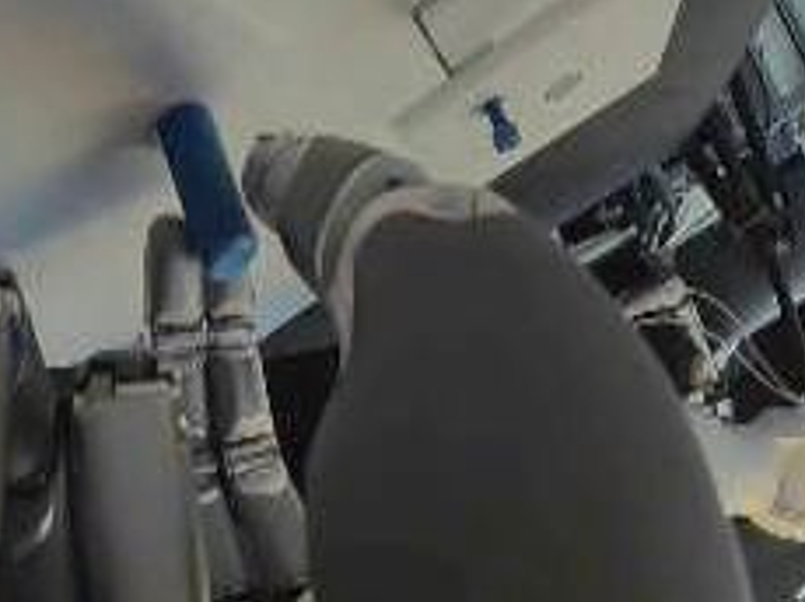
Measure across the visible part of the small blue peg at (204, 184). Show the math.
Real size ≈ 4.5 cm
Endpoints: (178, 107), (234, 273)
Size in pixels = √((234 − 178)² + (273 − 107)²) = 175 px
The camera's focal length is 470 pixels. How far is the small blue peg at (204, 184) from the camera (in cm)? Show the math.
Distance = focal length × real size / size in pixels = 470 × 4.5 / 175 = 12.1 cm
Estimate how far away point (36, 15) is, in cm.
8.3
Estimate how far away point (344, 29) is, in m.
0.138
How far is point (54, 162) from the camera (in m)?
0.123
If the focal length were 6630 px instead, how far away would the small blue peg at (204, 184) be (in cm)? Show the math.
Distance = focal length × real size / size in pixels = 6630 × 4.5 / 175 = 170.5 cm
